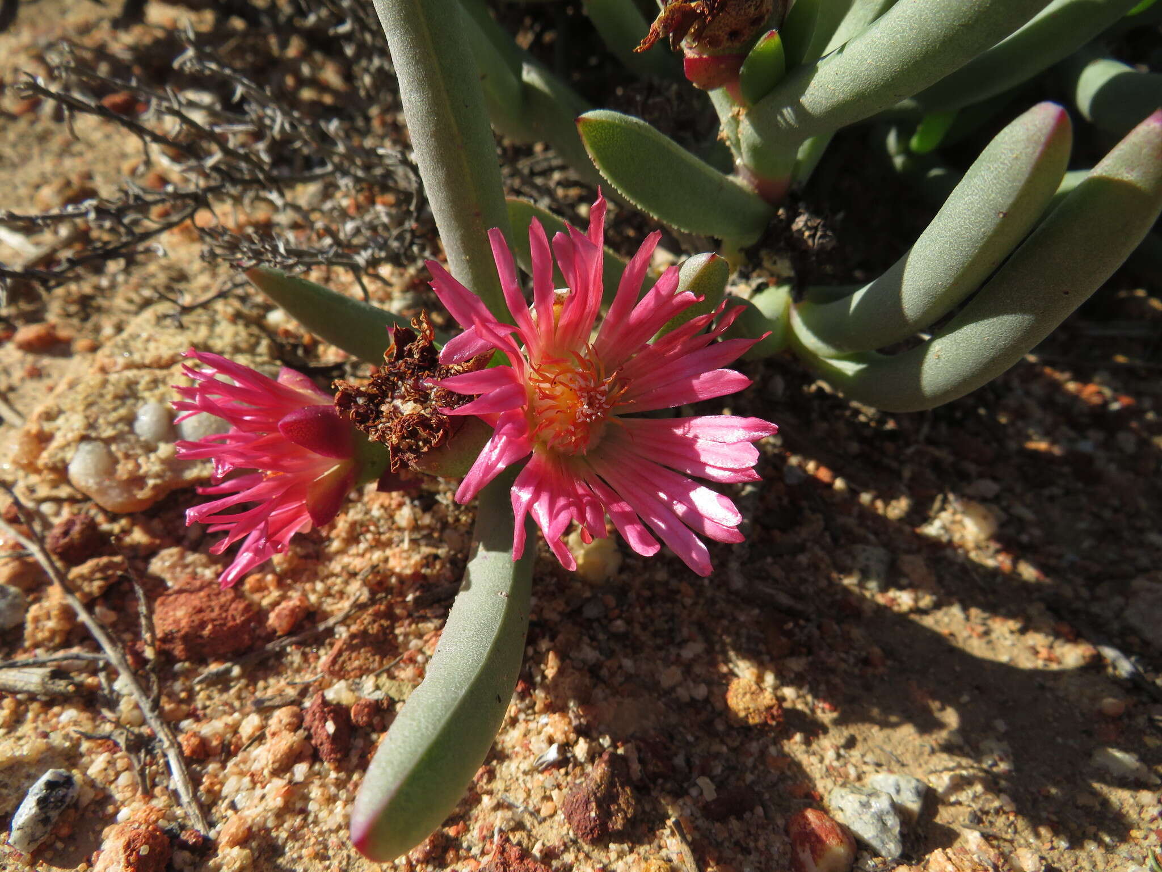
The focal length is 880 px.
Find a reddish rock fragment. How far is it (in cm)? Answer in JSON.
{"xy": [205, 621], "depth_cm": 11.9}
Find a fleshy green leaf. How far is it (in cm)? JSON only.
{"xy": [452, 693], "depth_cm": 8.8}
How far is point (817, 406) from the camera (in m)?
0.15
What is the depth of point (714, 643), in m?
0.12
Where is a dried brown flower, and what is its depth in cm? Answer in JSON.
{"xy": [407, 397], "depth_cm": 9.6}
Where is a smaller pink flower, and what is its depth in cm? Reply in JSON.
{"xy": [269, 456], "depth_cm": 9.9}
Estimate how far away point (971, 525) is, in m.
0.14
